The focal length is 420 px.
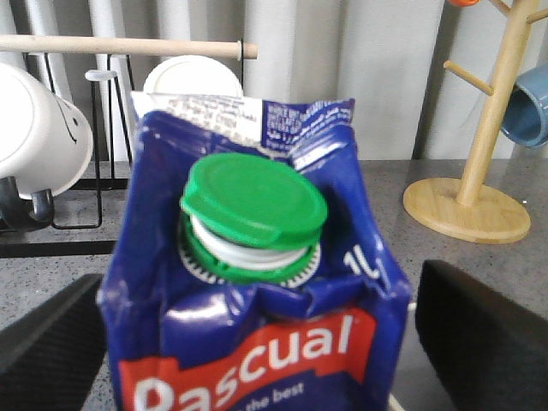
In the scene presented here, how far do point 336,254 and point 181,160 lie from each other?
1.70 inches

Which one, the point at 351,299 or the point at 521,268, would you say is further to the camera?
the point at 521,268

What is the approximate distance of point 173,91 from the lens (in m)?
0.32

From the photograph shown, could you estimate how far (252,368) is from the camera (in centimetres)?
8.0

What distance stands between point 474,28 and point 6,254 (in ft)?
1.90

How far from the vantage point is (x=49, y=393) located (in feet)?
0.24

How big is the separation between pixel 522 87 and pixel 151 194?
0.43 metres

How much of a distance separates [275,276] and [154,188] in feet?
0.11

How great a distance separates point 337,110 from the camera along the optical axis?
0.12m

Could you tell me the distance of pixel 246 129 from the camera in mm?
118

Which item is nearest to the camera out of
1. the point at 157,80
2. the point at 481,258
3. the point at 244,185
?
the point at 244,185

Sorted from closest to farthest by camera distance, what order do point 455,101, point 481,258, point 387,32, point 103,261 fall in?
point 103,261 → point 481,258 → point 387,32 → point 455,101

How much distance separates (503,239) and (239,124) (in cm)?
39.3

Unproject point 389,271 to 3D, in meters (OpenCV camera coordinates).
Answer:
(0.022, 0.016, 0.081)

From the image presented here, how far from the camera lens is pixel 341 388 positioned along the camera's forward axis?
0.09 metres

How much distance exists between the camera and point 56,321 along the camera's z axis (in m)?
0.08

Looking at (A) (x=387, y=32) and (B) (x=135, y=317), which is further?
(A) (x=387, y=32)

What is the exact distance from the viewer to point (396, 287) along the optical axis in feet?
0.26

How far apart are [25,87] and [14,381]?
282 mm

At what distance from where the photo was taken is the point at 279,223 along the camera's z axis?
8.2 centimetres

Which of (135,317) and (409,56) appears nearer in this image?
(135,317)

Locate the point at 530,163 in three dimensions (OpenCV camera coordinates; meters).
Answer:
(0.370, -0.034, 0.612)

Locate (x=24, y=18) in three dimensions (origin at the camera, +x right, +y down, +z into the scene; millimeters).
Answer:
(-278, -187, 470)
